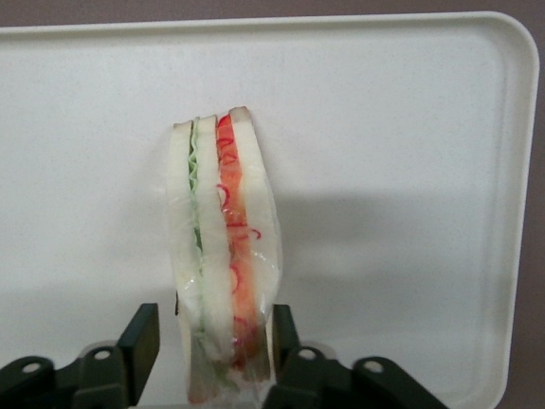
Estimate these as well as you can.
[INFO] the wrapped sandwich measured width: 4.7 cm.
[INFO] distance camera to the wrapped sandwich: 15.4 cm.
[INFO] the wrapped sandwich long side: 13.8 cm.
